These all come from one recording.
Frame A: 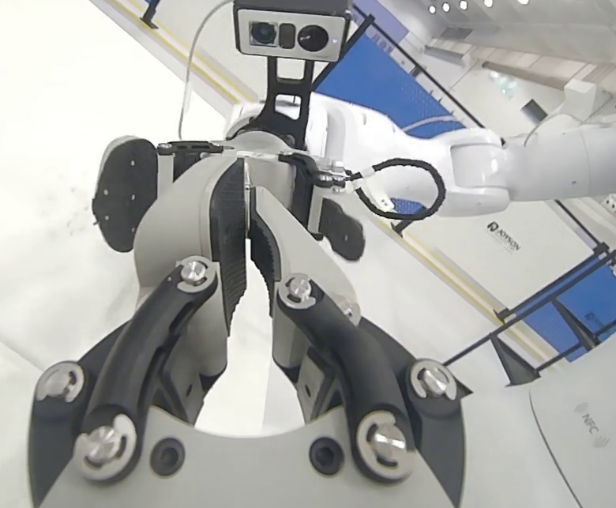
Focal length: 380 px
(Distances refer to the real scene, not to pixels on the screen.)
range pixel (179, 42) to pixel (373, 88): 5.7 feet
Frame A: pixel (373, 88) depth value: 10.4 feet
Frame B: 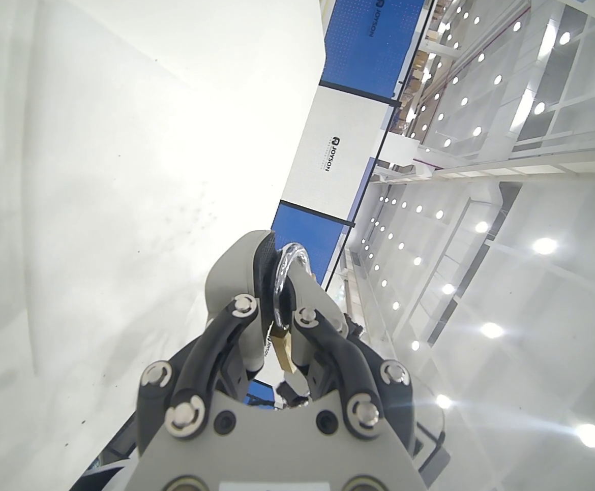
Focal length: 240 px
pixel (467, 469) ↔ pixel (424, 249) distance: 23.7 feet
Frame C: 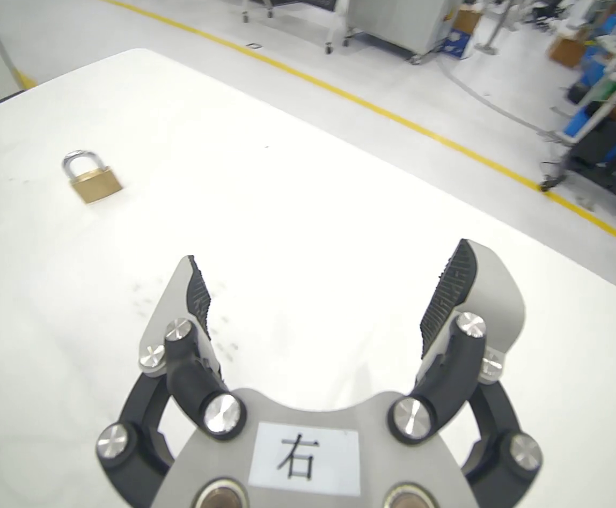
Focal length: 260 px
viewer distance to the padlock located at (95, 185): 0.9 feet
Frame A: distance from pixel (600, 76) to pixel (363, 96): 12.9 feet
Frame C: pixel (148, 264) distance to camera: 0.9 feet
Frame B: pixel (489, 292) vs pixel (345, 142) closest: pixel (345, 142)
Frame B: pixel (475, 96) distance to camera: 30.4 feet
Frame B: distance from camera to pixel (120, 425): 0.9 feet
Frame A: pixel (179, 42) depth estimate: 9.8 feet
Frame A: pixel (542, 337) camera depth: 15.2 feet
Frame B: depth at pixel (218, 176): 0.9 feet
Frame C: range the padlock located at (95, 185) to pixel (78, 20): 12.8 feet
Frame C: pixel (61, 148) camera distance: 1.1 feet
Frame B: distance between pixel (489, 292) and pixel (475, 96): 24.0 feet
